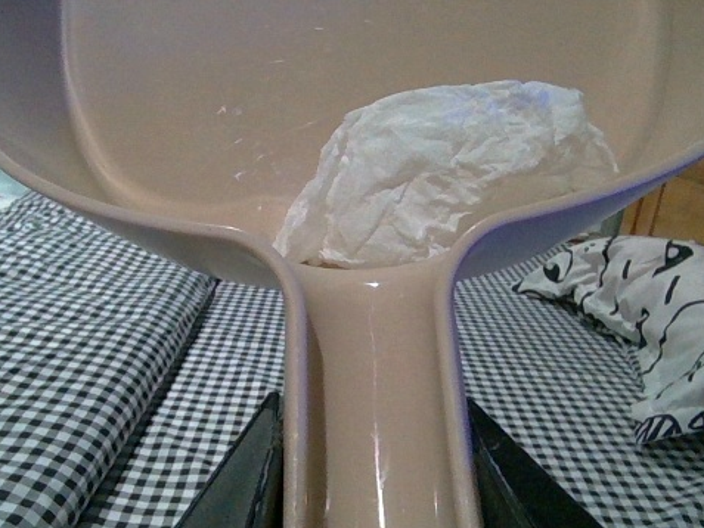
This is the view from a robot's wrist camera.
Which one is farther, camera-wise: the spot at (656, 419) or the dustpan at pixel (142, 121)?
My answer is the spot at (656, 419).

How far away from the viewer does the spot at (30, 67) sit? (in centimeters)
18.0 centimeters or so.

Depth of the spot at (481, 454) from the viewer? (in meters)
It's 0.082 meters away.

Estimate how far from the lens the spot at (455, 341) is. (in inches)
It's roughly 3.6 inches from the lens.

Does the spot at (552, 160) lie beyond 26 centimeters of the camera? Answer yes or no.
No.

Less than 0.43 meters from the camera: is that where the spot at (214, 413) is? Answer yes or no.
No.

